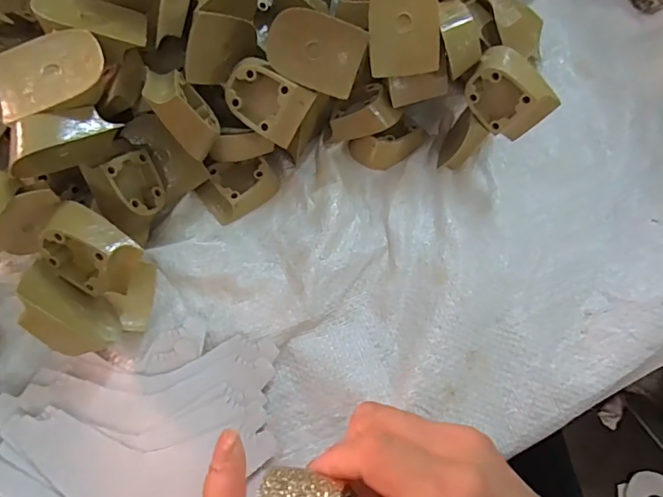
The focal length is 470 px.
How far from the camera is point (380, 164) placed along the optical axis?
34.2 cm

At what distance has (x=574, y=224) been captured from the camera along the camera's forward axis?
1.117ft

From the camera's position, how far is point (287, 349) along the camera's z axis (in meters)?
0.276

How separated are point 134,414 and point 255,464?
2.76 inches

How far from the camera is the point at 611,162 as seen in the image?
36.5cm

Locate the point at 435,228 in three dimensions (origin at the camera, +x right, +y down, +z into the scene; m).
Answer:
(0.069, -0.014, 0.319)

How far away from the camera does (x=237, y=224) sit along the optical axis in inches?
12.36

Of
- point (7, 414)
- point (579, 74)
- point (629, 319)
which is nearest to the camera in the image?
point (7, 414)

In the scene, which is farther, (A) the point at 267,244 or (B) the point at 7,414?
(A) the point at 267,244

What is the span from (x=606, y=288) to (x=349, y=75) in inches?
8.43

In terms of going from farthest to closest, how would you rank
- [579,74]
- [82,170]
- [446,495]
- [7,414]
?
1. [579,74]
2. [82,170]
3. [7,414]
4. [446,495]

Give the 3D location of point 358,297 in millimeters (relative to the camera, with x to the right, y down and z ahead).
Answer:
(17, 32, 301)

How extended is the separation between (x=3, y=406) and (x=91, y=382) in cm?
4.5

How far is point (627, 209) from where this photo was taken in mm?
341

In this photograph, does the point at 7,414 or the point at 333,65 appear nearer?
the point at 7,414

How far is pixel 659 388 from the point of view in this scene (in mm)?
873

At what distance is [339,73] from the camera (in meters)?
0.289

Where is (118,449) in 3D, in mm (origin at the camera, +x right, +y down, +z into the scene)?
(-112, 105, 235)

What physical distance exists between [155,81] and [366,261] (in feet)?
0.549

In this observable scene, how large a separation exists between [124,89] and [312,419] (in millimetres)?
218

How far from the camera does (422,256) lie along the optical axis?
1.013ft

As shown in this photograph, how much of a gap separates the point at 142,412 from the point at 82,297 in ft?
0.237

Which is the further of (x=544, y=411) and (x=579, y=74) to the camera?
(x=579, y=74)
